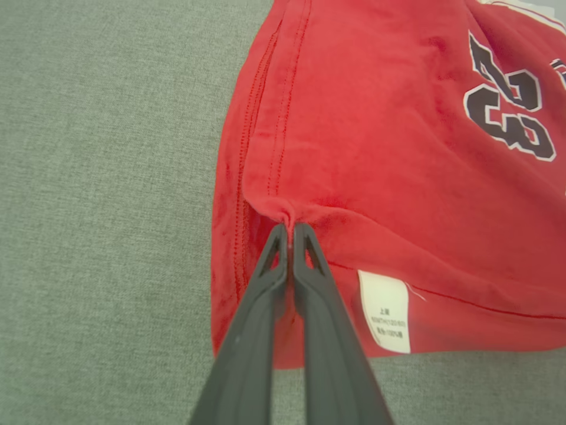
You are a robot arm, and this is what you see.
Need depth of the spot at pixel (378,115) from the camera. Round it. 0.18 m.
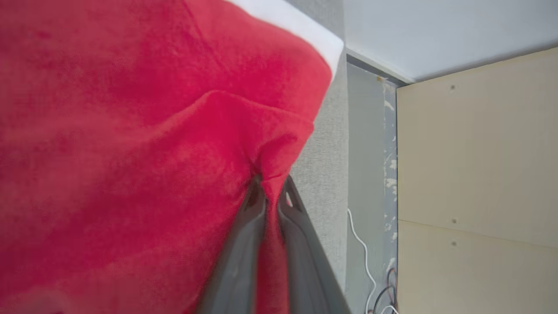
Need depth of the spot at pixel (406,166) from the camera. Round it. 0.89 m.
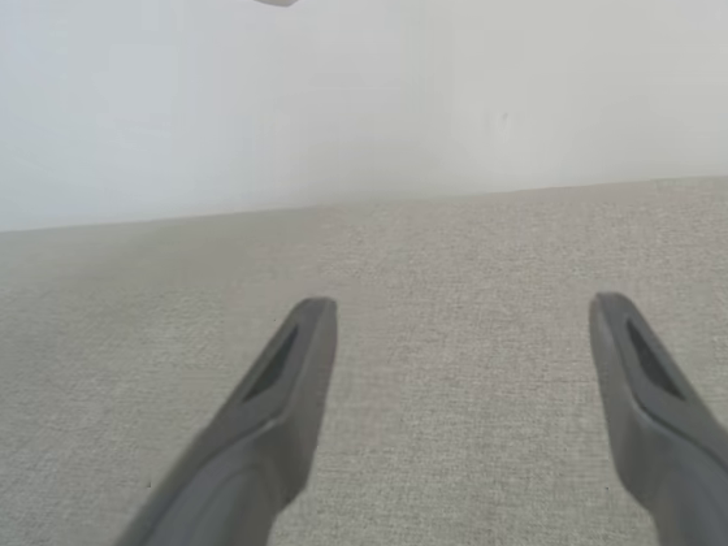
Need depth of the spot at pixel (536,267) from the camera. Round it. 0.32 m.
